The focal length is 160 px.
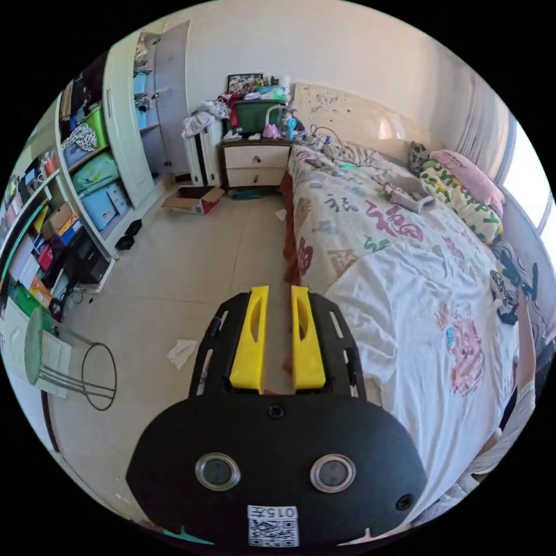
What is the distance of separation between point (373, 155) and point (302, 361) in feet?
4.965

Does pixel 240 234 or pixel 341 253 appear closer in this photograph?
pixel 341 253

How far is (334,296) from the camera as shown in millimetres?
303

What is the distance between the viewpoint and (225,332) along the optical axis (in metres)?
0.082

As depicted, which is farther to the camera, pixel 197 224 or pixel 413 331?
pixel 197 224

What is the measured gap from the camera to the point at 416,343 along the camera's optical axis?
23.0cm

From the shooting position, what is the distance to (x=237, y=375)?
6.2cm

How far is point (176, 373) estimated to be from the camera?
1.881ft

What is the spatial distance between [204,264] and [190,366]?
56.8 cm

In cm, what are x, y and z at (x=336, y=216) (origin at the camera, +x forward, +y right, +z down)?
(44.9, 16.8, -20.2)

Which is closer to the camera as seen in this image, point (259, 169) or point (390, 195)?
point (390, 195)

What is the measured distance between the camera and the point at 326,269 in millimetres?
345

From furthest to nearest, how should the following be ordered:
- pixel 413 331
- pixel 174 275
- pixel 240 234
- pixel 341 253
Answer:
pixel 240 234, pixel 174 275, pixel 341 253, pixel 413 331

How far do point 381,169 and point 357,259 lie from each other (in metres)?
1.077

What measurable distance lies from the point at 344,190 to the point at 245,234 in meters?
0.706

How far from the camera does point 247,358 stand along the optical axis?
0.228 ft

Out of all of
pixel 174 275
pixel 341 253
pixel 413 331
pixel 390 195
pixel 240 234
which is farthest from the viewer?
pixel 240 234

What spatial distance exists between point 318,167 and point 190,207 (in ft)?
3.058

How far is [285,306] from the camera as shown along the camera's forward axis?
0.790 metres

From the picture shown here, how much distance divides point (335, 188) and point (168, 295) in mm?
981

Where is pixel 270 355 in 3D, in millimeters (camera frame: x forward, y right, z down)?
(656, -45, 307)

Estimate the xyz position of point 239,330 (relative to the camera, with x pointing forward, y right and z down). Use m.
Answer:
(0.083, -0.022, 0.025)

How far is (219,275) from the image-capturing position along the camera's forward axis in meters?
0.869
